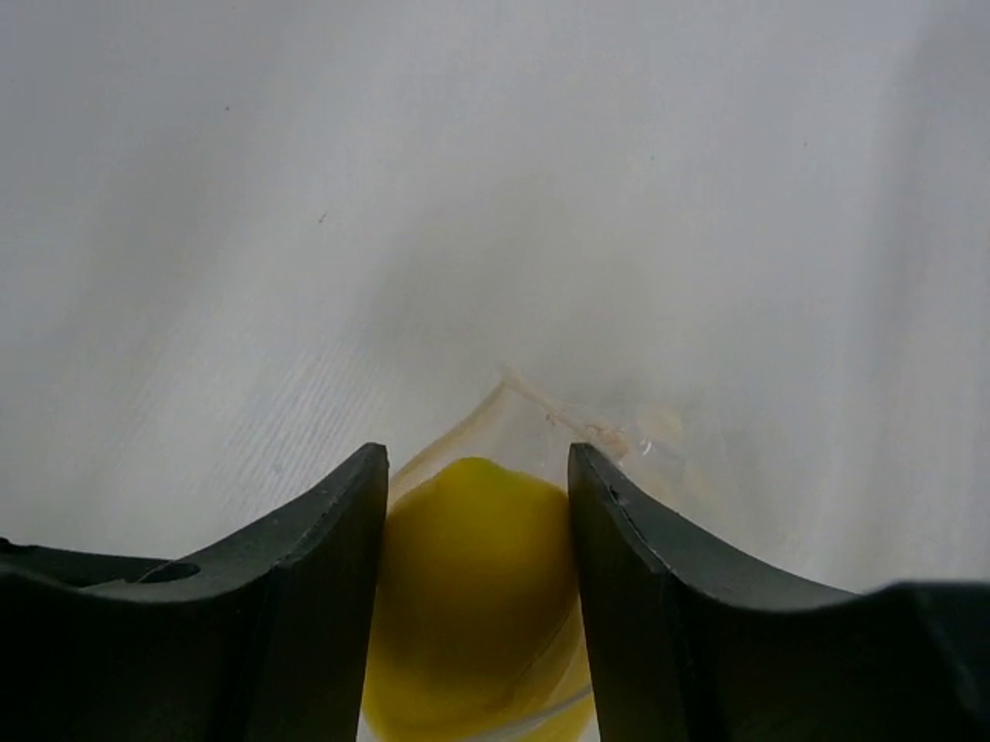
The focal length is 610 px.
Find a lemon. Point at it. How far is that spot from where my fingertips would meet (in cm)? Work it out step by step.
Where the fingertips would meet: pixel (479, 458), depth ≈ 14.9 cm
Lemon: pixel (475, 625), depth ≈ 11.7 cm
Ahead = object depth − fingertip depth = 11.7 − 14.9 = -3.2 cm
Right of the fingertips ≈ 0.0 cm
Down from the fingertips ≈ 2.8 cm
Straight-line distance = √(ahead² + right² + down²) = √((-3.2)² + 0.0² + 2.8²) = 4.3 cm
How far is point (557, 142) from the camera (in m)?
0.27
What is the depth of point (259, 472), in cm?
26.1
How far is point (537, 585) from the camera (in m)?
0.12
